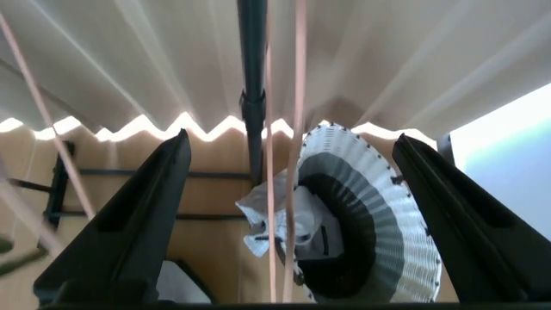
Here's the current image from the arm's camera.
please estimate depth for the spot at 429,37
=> Around 63 centimetres.
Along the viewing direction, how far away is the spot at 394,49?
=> Around 68 centimetres.
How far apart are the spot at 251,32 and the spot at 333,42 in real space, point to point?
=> Around 56 centimetres.
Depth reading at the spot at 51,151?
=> Around 99 centimetres.
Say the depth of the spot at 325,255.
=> Around 94 centimetres.
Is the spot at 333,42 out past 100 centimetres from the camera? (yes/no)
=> No.
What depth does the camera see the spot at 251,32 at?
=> Around 19 centimetres.
